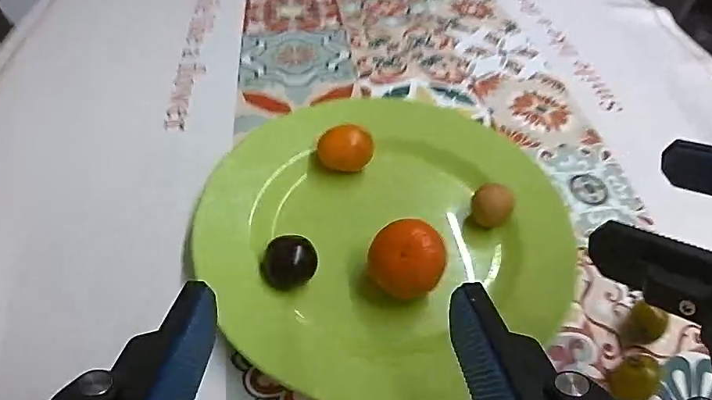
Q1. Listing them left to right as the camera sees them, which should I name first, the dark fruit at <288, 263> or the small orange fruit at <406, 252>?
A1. the dark fruit

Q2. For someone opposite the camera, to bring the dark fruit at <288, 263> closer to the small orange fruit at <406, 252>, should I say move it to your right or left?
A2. left

